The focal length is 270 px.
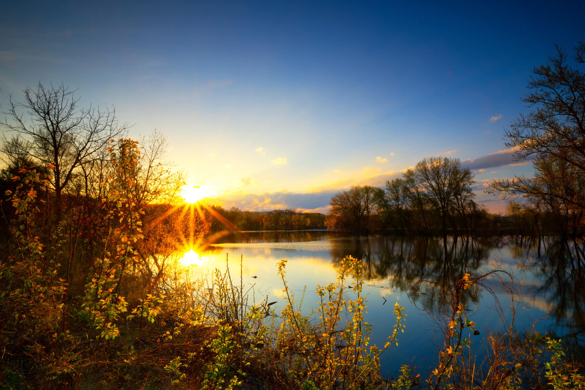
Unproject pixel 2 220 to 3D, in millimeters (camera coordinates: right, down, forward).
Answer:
(-15903, 1388, 14930)

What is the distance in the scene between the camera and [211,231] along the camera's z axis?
210 feet

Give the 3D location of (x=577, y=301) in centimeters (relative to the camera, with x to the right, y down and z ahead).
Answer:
(1150, 431, 1098)

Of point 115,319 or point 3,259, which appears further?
point 3,259

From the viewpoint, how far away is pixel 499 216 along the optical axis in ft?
188

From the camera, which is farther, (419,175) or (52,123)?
(419,175)

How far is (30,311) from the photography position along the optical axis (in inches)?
145

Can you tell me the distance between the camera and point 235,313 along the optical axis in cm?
656

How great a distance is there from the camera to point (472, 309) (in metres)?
10.0

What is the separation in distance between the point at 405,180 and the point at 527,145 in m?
43.5

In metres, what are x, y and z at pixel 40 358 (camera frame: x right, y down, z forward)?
(-3.37, 2.19, 3.63)

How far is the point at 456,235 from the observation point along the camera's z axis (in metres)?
35.4

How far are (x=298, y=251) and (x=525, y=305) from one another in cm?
2023

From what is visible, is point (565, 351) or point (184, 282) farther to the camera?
point (184, 282)

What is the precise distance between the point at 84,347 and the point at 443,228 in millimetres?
47526

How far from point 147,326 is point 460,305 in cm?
669

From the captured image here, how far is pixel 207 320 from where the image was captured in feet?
20.2

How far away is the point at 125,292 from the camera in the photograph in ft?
32.2

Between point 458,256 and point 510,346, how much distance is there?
22.9 m

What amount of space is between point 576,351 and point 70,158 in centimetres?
1946

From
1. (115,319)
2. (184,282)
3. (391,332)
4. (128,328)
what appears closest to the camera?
(115,319)

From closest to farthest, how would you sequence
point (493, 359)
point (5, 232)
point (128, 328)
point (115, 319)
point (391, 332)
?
1. point (115, 319)
2. point (493, 359)
3. point (128, 328)
4. point (391, 332)
5. point (5, 232)

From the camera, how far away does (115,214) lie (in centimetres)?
568
